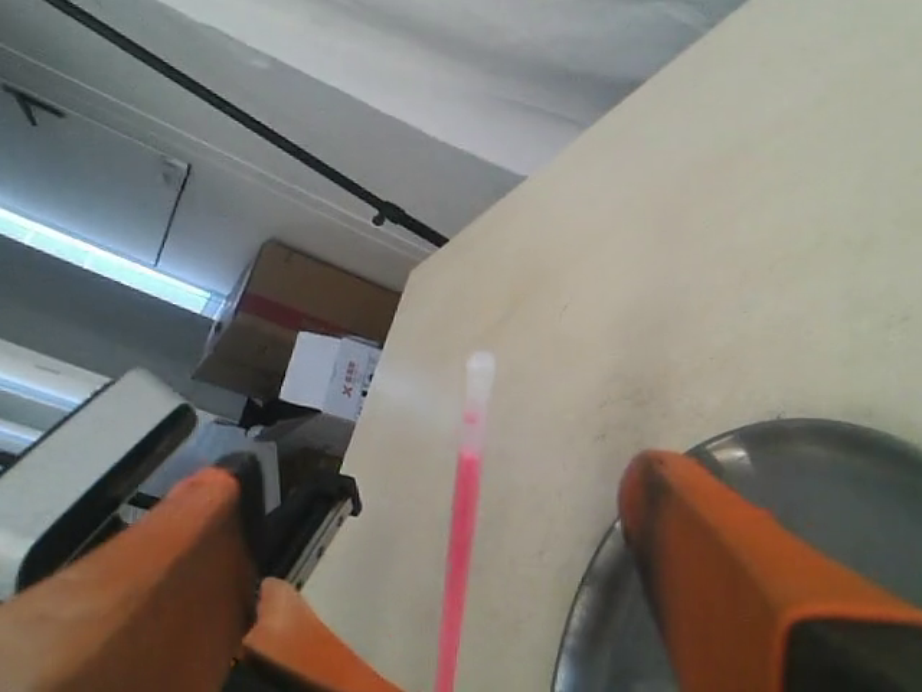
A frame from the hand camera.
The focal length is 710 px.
**which way to nudge the arm for the silver plate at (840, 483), left or right
Answer in a sentence.**
The silver plate lies to the gripper's right.

**how much further does the gripper need to advance to be level with the silver plate
Answer in a sentence.**
Along where the gripper points, the separation between its tips and the silver plate is 16.4 centimetres.

